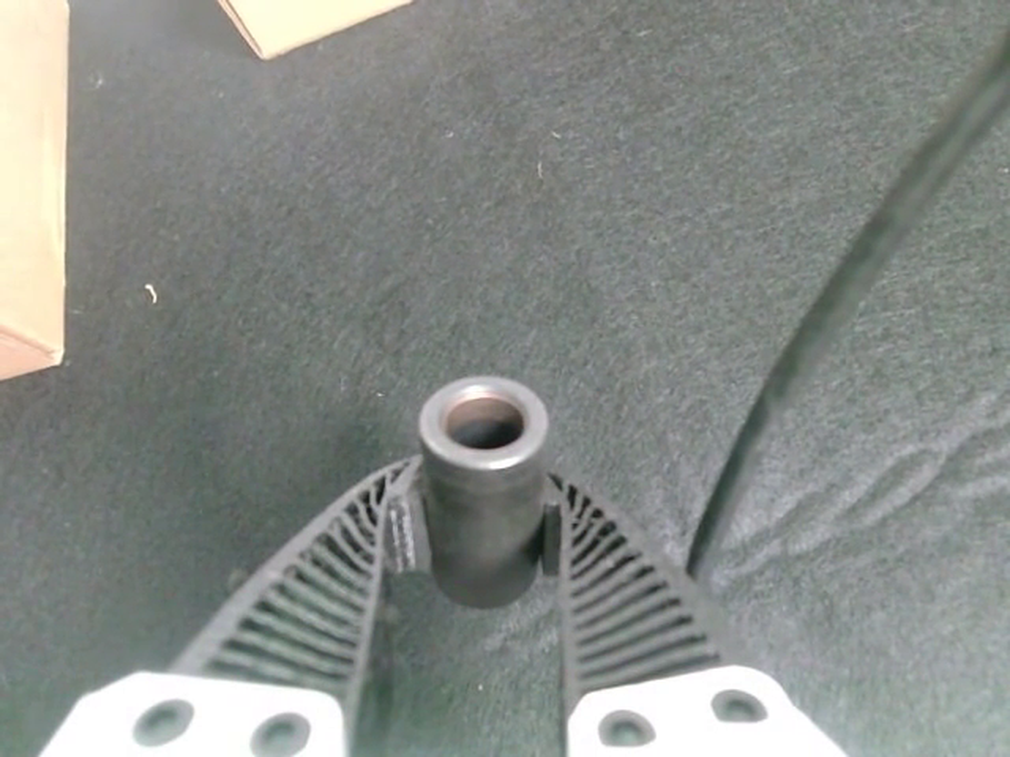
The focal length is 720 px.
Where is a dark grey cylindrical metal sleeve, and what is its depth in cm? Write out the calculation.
Location: (485, 421)
Endpoints: (423, 492), (543, 492)
Size in the image = 543 − 423 = 120 px
Physical size ≈ 1.9 cm
Distance = focal length × physical size / size in the image = 720 × 1.9 / 120 = 11.4 cm
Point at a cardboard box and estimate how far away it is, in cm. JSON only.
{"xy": [37, 180], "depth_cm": 21.4}
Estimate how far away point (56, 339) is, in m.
0.205
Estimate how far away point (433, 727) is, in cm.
16.2
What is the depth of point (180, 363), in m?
0.202
